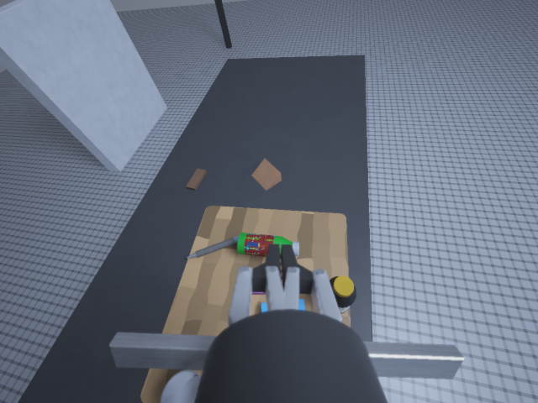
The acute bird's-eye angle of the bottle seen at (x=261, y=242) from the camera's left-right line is 9°.
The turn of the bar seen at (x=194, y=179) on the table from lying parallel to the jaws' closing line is 74°.
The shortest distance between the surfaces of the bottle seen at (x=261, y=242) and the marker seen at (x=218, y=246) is 0.7cm.
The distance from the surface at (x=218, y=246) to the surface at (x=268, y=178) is 22.4cm.
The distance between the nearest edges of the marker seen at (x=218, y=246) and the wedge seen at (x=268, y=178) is 15.1cm.
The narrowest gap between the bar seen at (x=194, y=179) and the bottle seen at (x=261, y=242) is 22.0cm.
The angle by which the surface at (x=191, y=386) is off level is 0°.
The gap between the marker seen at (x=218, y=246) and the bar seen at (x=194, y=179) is 19.1cm.
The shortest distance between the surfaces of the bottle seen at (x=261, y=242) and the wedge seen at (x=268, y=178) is 14.7cm.
